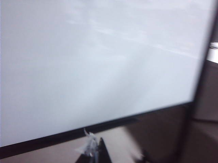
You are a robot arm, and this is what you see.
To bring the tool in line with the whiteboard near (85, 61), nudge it left.
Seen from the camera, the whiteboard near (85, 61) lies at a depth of 41 centimetres.
